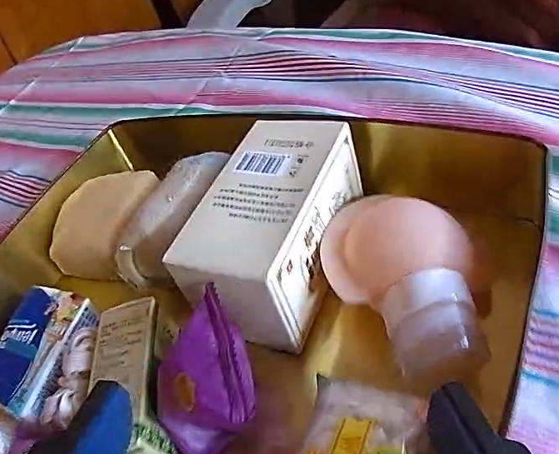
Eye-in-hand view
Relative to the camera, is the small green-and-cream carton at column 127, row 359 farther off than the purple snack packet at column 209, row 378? Yes.
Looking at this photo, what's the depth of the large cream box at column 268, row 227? Around 7.9 inches.
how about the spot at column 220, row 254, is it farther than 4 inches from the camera Yes.
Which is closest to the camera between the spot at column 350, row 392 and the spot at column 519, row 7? The spot at column 350, row 392.
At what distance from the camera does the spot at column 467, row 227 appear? Around 9.5 inches.
